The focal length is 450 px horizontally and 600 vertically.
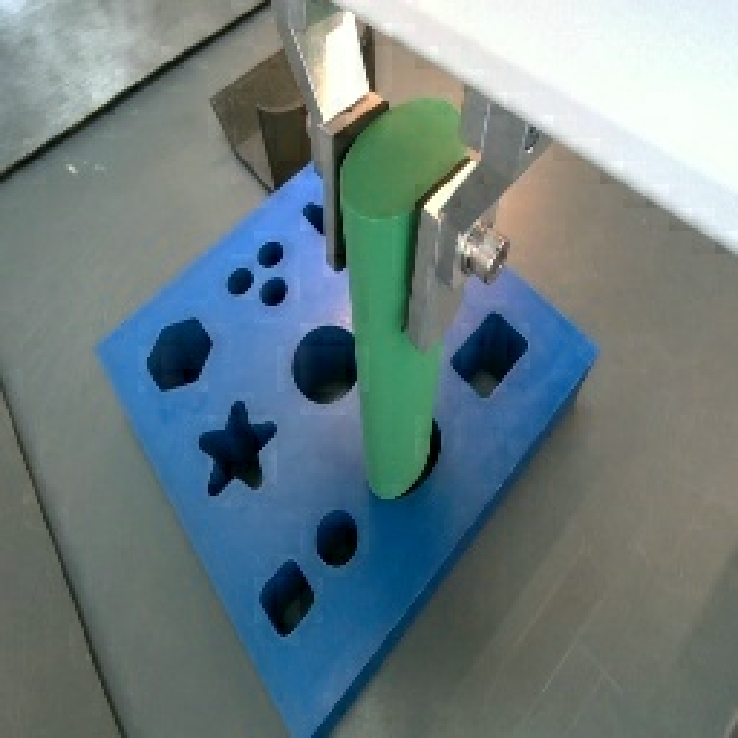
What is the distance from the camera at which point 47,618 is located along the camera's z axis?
26.0 cm

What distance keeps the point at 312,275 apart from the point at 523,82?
243 millimetres

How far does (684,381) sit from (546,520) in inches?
5.12

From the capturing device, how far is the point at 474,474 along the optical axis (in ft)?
0.798

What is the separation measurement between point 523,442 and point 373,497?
8.6 cm

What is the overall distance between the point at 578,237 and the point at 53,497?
1.387 ft

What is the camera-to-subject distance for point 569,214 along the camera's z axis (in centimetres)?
37.9

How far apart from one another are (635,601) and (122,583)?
0.310m

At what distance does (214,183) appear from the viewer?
1.409ft

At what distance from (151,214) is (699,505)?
1.514 feet

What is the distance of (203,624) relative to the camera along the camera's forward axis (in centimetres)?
27.0

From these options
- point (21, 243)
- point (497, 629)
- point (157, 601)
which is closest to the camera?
point (497, 629)

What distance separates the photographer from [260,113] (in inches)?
13.91

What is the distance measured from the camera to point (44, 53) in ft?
1.625

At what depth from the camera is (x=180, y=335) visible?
1.007ft

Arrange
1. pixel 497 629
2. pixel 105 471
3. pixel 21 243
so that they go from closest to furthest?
pixel 497 629, pixel 105 471, pixel 21 243

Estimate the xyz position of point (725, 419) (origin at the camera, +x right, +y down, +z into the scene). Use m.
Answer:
(0.242, 0.024, 0.296)

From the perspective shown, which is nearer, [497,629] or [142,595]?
[497,629]

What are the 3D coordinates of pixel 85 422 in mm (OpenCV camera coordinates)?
(-205, 28, 333)

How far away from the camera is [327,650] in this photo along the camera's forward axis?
214 mm

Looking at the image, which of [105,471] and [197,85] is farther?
[197,85]

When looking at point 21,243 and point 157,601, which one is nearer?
point 157,601

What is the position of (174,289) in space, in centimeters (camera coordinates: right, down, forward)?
(-12.9, -4.3, 31.3)
